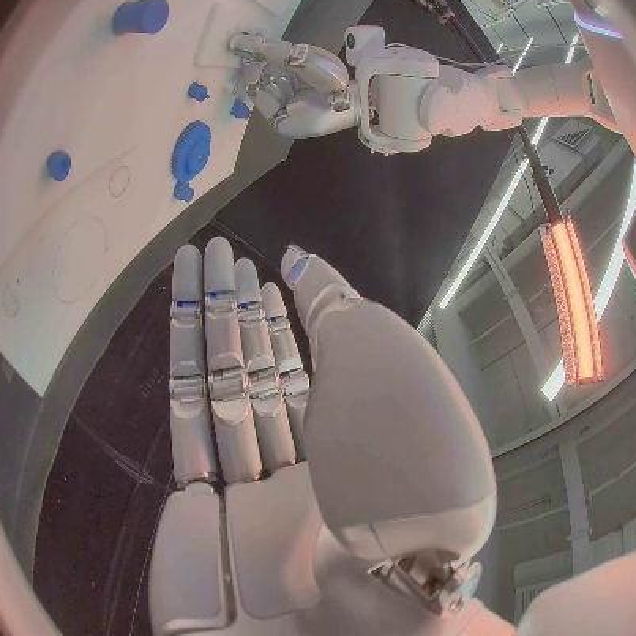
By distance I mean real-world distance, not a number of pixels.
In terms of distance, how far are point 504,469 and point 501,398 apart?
38.16 inches

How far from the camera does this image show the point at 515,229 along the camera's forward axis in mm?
2244

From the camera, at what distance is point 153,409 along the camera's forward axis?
55.2cm

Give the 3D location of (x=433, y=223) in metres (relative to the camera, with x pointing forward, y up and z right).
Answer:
(1.099, 0.460, 0.673)

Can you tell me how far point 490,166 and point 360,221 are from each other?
919 mm

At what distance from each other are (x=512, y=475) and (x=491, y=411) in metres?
1.005

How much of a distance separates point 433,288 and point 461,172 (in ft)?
2.031

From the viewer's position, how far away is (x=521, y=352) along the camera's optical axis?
1801 millimetres

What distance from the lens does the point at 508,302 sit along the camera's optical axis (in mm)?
1793

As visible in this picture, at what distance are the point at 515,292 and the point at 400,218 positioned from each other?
1.877 meters

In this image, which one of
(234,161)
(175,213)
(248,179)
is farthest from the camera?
(248,179)

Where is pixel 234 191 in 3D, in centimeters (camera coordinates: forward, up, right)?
(43.0, 22.7, -18.9)

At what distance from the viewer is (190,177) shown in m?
0.213

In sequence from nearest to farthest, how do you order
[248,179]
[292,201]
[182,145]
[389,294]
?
[182,145] → [248,179] → [292,201] → [389,294]

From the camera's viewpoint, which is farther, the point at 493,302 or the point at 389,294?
the point at 493,302

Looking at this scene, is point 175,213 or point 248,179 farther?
point 248,179

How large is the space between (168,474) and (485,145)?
1970 mm

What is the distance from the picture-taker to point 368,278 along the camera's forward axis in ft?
4.072

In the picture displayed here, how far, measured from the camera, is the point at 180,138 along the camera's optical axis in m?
0.173

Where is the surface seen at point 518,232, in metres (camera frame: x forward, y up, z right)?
(2.192, 1.078, 2.941)

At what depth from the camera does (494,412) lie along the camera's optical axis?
1.897 metres

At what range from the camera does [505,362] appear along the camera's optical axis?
1.949 m

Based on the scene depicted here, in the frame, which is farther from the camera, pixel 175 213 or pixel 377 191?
pixel 377 191
